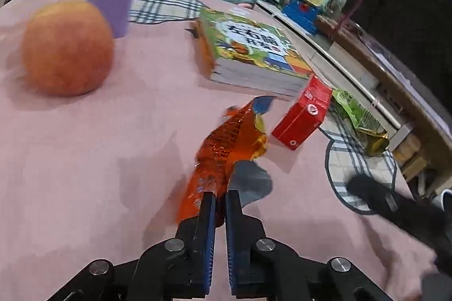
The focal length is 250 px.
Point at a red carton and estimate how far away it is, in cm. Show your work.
Location: (302, 118)
Edge pixels: (292, 105), (320, 125)
Size in pixels = √((320 − 292)² + (125 − 105)²) = 34 px
Actual size ≈ 3.1 cm
Depth = focal length × actual size / size in pixels = 250 × 3.1 / 34 = 22.8 cm
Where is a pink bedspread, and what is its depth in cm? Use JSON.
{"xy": [50, 173], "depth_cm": 14.0}
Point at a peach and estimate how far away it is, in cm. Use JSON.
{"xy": [67, 48], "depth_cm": 16.1}
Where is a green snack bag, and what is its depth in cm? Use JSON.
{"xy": [360, 118], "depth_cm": 29.4}
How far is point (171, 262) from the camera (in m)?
0.068
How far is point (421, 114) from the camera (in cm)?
79.4
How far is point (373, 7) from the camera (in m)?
0.994
